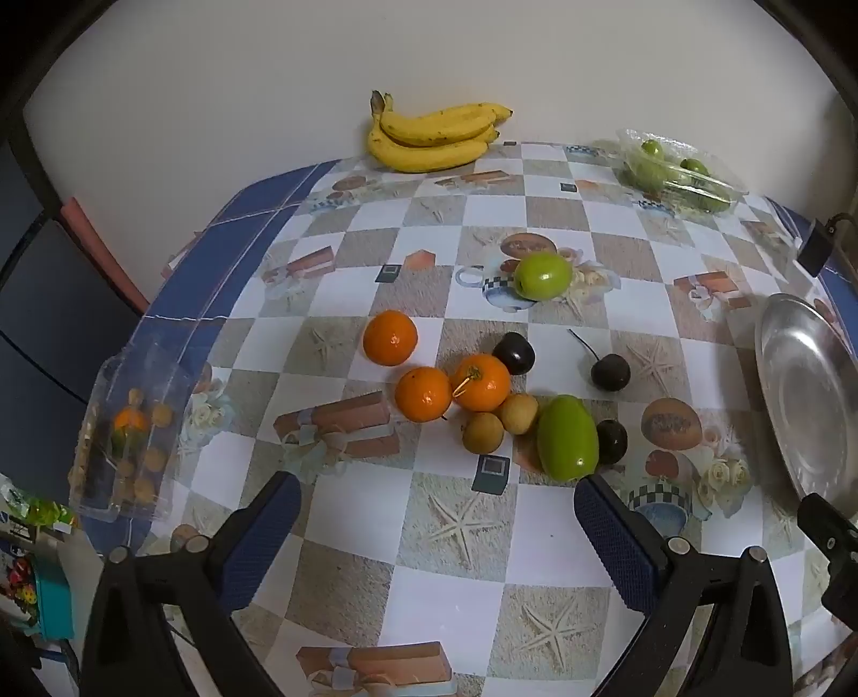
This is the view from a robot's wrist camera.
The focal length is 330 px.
(1) Tell me how wide the small orange seen at (x=391, y=332) is. Give it in metres.
Solution: 0.036 m.
(2) please estimate depth for the small orange seen at (x=391, y=332)
Give it in metres.
Solution: 0.219 m.
(3) At what distance from the camera does the green mango seen at (x=567, y=439) appear? Give it in metres.
Solution: 0.165 m.
